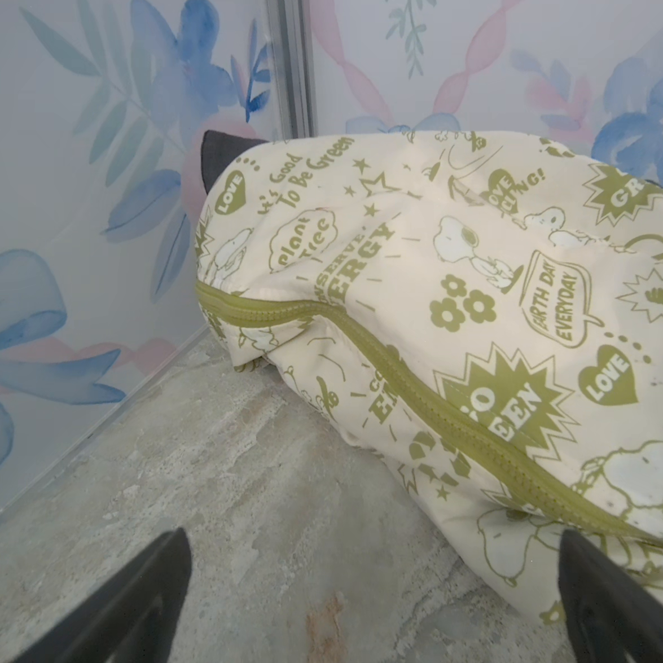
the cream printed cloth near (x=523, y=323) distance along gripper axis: 10.3 centimetres
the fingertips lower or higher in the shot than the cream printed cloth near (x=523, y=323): lower
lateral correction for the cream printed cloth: 7.6 centimetres right
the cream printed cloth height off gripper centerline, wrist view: 1.0 centimetres up
